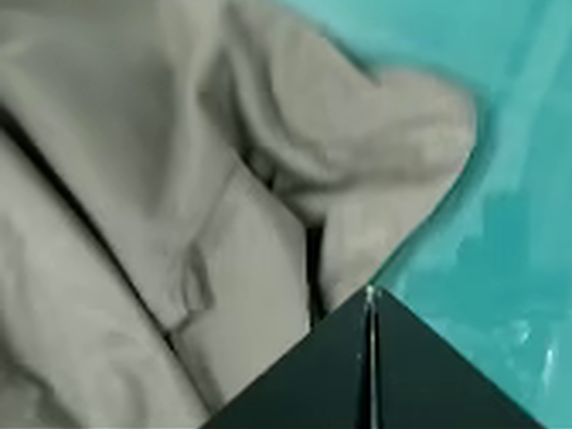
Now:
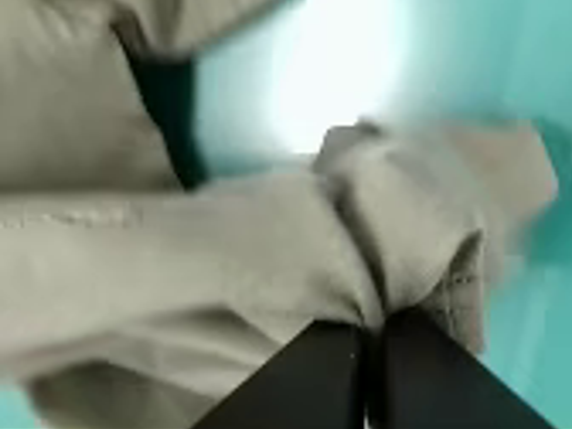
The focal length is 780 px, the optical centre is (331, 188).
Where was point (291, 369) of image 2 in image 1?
on the gripper
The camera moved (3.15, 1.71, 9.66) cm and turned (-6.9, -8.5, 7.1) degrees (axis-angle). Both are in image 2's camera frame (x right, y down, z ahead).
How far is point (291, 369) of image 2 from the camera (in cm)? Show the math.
In image 1: it moves with the camera, so can't triangulate
Depth ~ 12.7 cm
